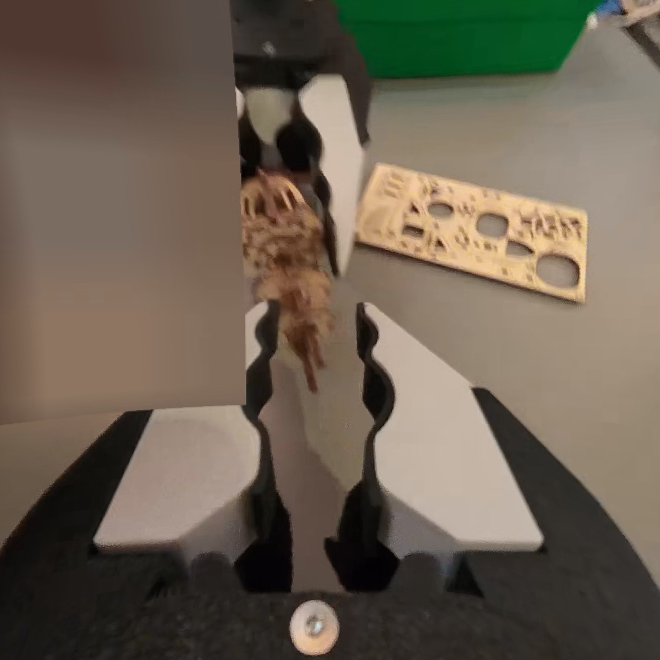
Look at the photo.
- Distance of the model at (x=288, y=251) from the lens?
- From where the picture was taken, the model at (x=288, y=251) is about 18.6 centimeters away.
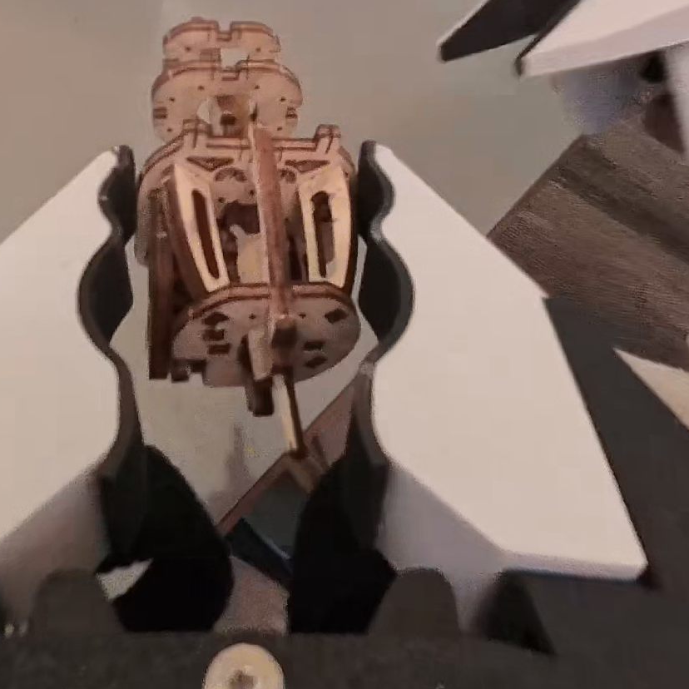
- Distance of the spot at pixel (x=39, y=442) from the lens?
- From where the picture was taken, the spot at pixel (x=39, y=442) is about 7.2 centimeters away.
